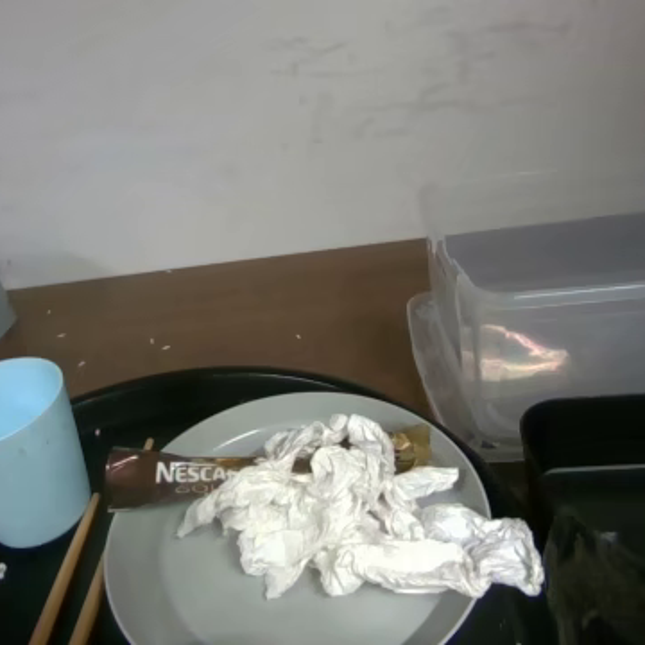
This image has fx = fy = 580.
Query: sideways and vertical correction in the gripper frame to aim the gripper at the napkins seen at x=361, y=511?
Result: Right 4.4 centimeters, down 12.2 centimeters.
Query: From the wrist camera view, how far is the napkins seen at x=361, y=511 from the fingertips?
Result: Approx. 18.9 centimeters.
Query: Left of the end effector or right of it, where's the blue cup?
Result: Left.
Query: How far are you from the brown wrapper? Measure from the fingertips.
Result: Approx. 20.9 centimeters.
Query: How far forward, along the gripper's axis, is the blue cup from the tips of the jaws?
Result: Approx. 15.4 centimeters.
